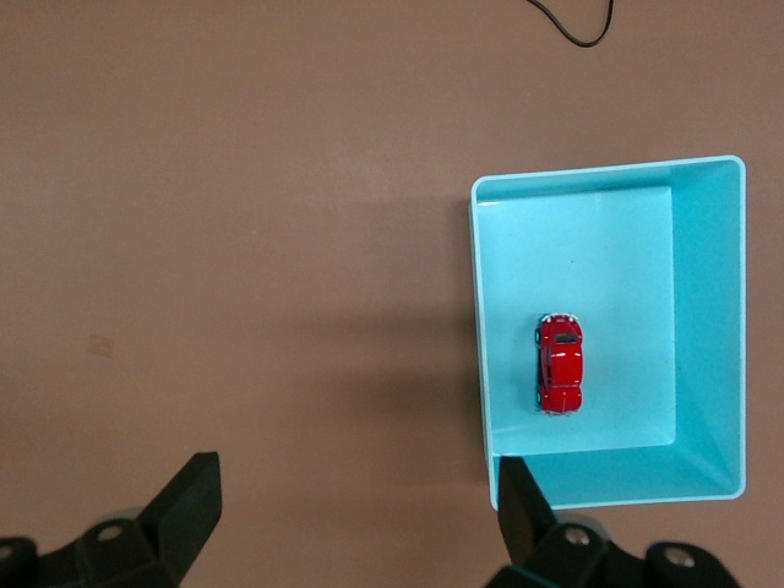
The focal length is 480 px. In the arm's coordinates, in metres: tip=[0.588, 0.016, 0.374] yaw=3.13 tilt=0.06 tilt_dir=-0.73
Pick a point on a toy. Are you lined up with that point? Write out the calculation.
Toy: pixel (559, 333)
Where the gripper would land: (396, 322)
Offset right in the picture ~ 0.174 m
Offset up in the picture ~ -0.010 m
Picture right, in the arm's axes = (cos(yaw), sin(yaw)) = (cos(3.13), sin(3.13)) = (-1.000, 0.012)
Picture up, in the arm's axes = (-sin(yaw), cos(yaw)) = (-0.012, -1.000)
Move = offset right * picture right + offset up * picture up = 0.174 * (-1.000, 0.012) + (-0.010) * (-0.012, -1.000) = (-0.174, 0.012) m
Goal = tip + move = (0.588, 0.016) + (-0.174, 0.012) = (0.414, 0.028) m
Distance to move = sqrt((-0.174)**2 + 0.012**2) = 0.174 m
Lined up (within 0.02 m)? 0.174 >= 0.02, so no
